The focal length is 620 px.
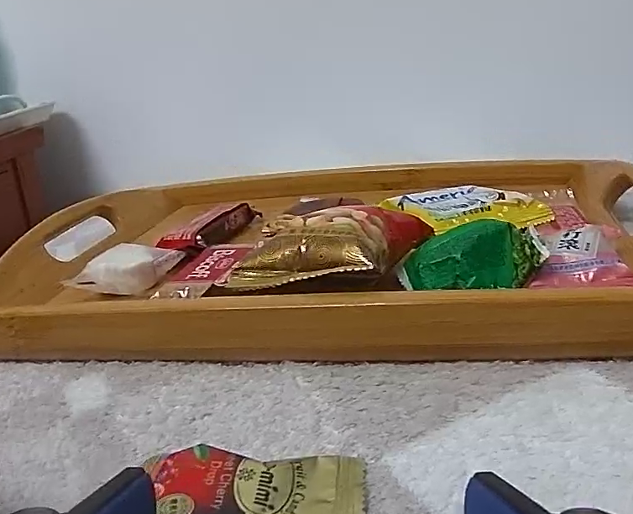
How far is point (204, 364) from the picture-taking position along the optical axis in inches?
9.84

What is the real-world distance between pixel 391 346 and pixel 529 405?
56 mm

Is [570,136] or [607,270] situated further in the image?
[570,136]

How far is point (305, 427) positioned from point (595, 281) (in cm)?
12.2

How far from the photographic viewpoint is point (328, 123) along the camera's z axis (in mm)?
673

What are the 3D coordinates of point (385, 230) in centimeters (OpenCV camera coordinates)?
(3.0, -1.2, 26.8)

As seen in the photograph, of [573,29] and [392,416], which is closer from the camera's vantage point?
[392,416]

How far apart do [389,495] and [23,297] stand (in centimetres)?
23.7

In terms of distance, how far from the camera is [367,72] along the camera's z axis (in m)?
0.644

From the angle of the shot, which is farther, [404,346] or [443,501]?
[404,346]

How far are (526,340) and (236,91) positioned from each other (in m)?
0.538

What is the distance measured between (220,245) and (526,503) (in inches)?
10.32

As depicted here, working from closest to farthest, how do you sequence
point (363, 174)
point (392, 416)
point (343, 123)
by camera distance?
point (392, 416), point (363, 174), point (343, 123)

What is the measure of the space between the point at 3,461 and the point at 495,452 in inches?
6.86

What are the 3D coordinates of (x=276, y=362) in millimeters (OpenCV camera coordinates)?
(-16, 41, 244)

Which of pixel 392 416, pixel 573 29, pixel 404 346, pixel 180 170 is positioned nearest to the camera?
pixel 392 416

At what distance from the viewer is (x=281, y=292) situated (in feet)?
0.834

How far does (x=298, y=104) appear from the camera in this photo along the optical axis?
0.673 m

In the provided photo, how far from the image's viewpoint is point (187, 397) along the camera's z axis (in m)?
0.230

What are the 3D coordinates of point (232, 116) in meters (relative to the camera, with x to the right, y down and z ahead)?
(-0.094, -0.160, 0.693)

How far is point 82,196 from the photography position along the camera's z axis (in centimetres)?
76.8

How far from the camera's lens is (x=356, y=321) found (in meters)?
0.227

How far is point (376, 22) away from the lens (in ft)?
2.048
